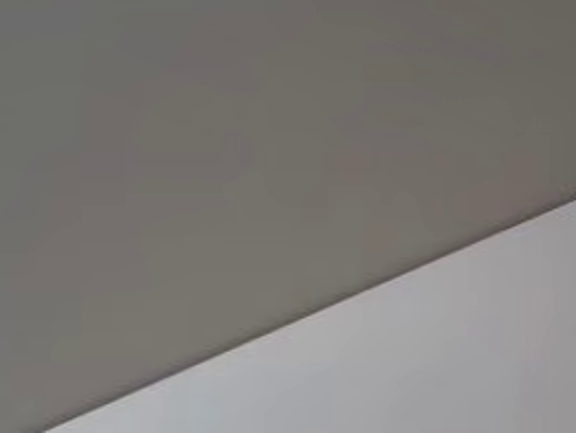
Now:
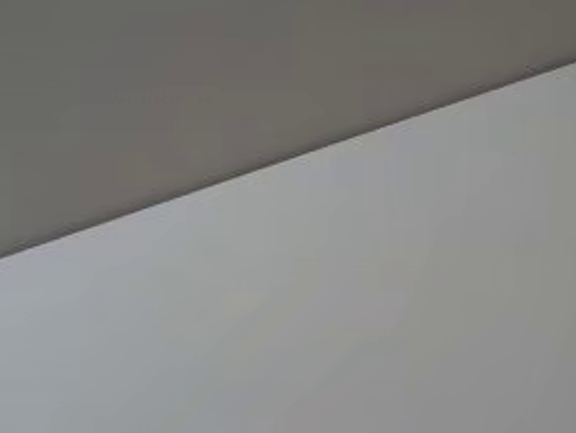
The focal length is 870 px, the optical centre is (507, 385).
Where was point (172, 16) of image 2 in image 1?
[175, 219]
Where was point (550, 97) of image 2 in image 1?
[522, 252]
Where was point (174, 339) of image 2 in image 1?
out of view
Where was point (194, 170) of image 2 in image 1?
[200, 345]
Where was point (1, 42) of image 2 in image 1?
[25, 259]
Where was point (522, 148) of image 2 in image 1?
[497, 306]
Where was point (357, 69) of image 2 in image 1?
[343, 242]
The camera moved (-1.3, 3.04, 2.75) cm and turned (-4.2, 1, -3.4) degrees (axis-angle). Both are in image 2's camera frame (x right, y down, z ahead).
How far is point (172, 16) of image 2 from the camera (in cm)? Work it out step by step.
In image 1: (175, 219)
Lens distortion: small
With the camera's turn undone = (175, 219) rotated by (4.2, -1, 3.4) degrees = (164, 130)
Parallax in y = 130 - 16 = 114 px
Pixels from centre = 130 - 385 = -255 px
Depth = (focal length * move down - pixels from centre * move ahead) / parallax = (870 * 3.04 - (-255) * 2.75) / 114 = (2644.8 - (-701.25)) / 114 = 3346.05 / 114 = 29.4 cm
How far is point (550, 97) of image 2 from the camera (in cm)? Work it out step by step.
In image 1: (522, 252)
Lens distortion: small
With the camera's turn undone = (522, 252) rotated by (4.2, -1, 3.4) degrees = (517, 187)
Parallax in y = 187 - 97 = 90 px
Pixels from centre = 187 - 385 = -198 px
Depth = (focal length * move down - pixels from centre * move ahead) / parallax = (870 * 3.04 - (-198) * 2.75) / 90 = (2644.8 - (-544.5)) / 90 = 3189.3 / 90 = 35.4 cm
